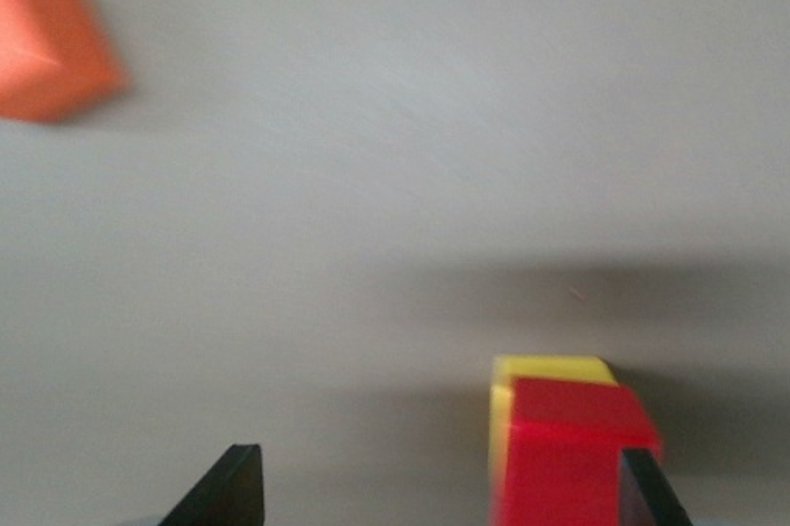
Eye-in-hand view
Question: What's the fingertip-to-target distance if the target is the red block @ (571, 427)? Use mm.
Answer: 57

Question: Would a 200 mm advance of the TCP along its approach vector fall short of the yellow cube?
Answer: no

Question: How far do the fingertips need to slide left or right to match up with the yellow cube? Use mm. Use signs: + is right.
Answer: 61

